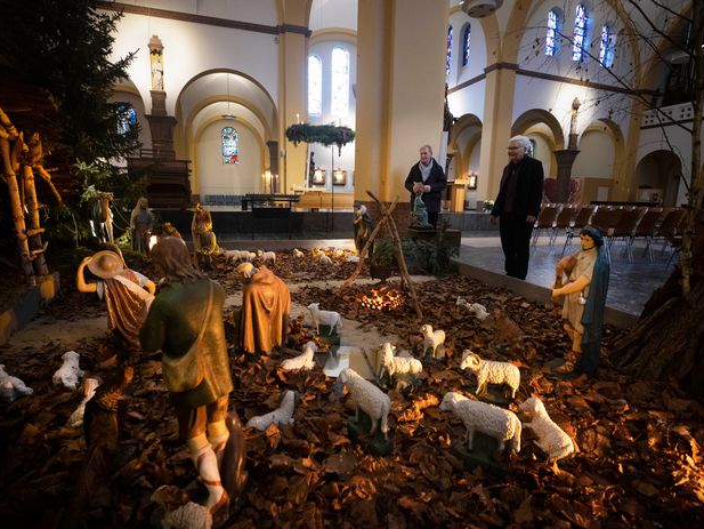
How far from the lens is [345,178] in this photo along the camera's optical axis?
989 inches

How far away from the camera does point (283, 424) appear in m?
2.42

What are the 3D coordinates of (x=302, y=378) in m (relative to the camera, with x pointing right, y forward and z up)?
(-0.38, 3.00, -0.89)

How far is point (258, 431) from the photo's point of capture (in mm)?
2340

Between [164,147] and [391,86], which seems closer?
[391,86]

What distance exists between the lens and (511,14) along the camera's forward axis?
1682 cm

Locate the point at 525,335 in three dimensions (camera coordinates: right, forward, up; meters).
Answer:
(1.84, 4.05, -0.75)

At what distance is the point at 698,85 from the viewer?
2826mm

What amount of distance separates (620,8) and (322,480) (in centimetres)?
383

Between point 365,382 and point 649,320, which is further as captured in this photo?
point 649,320

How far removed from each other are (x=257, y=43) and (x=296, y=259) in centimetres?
1425

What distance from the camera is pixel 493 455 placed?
216 cm

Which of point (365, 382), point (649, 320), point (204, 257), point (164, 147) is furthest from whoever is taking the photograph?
point (164, 147)

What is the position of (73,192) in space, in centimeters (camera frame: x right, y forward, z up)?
(-408, 567, 105)

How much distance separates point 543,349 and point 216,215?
9.33 meters

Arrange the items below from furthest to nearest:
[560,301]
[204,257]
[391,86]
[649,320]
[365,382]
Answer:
[391,86] → [204,257] → [560,301] → [649,320] → [365,382]

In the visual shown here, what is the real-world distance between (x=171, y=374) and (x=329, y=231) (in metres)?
10.1

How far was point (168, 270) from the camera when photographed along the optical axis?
1603mm

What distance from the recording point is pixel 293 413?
259 centimetres

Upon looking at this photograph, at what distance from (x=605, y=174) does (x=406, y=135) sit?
68.8 feet

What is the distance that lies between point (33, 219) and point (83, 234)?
5.73 feet

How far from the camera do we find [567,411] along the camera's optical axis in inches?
107

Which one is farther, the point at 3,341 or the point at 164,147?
the point at 164,147
